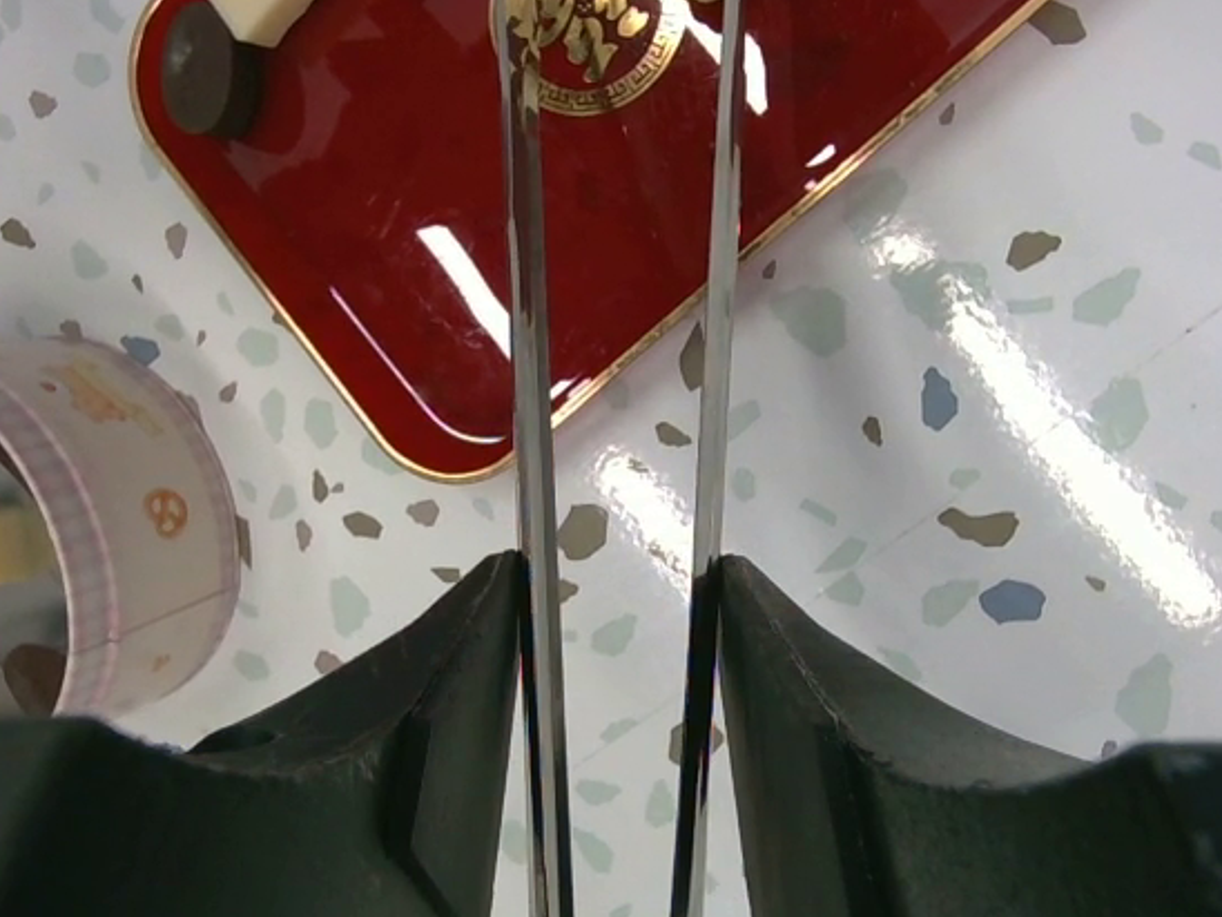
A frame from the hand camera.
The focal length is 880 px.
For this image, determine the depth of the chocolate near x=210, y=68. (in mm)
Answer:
245
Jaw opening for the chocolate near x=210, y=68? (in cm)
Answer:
2.7
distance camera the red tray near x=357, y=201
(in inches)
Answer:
10.2
